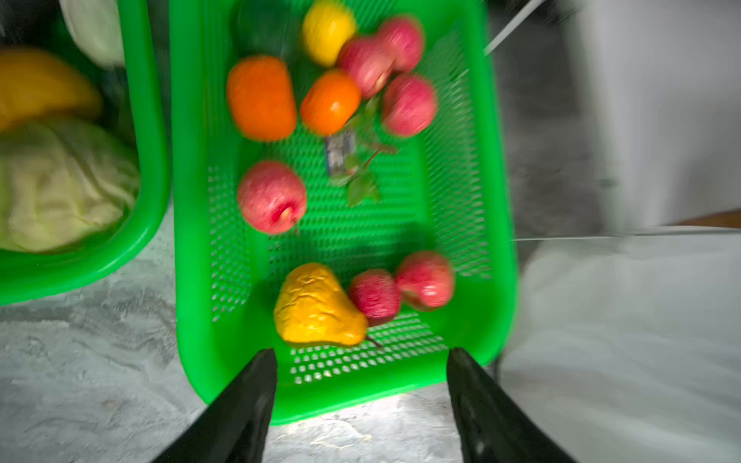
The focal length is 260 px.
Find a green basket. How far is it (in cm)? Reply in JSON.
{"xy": [192, 280], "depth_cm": 16.6}
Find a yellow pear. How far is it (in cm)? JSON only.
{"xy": [317, 309], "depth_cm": 21.3}
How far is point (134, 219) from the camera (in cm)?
16.2
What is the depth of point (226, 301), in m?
0.200
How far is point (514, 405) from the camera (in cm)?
6.2
